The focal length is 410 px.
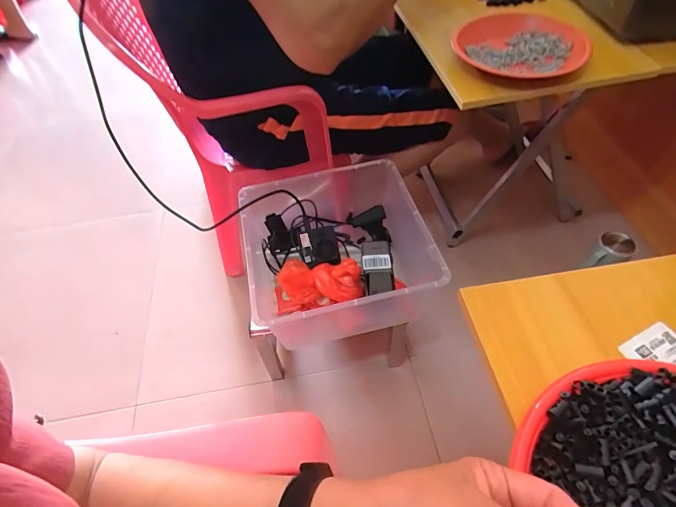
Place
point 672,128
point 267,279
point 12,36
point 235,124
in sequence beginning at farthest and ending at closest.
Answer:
point 12,36, point 672,128, point 267,279, point 235,124

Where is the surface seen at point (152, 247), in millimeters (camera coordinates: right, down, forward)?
(-599, -18, 1310)

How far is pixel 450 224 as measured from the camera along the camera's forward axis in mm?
1374

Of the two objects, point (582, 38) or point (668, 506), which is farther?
point (582, 38)

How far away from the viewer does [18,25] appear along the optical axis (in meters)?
1.805

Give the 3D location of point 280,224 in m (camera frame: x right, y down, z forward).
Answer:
(-0.113, -0.058, 0.796)

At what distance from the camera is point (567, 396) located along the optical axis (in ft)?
1.053

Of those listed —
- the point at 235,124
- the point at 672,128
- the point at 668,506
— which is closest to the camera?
the point at 668,506

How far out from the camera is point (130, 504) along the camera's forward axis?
263 mm

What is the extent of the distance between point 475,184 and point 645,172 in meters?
0.475

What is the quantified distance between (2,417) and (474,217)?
38.80 inches

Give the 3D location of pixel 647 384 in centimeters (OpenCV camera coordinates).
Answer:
(24.4, 10.4, 32.0)

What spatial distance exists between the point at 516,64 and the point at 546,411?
53.1 cm

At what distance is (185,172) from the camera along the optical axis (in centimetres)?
116.3

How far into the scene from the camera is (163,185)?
1.279 m

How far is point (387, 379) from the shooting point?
90.5 cm

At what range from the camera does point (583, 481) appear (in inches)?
11.53

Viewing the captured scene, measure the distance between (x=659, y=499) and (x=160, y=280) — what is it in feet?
4.396

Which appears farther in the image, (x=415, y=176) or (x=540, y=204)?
(x=415, y=176)

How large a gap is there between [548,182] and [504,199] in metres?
0.121

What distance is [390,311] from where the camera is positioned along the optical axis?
0.700 metres

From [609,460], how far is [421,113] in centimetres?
71.4

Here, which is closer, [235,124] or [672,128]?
[235,124]
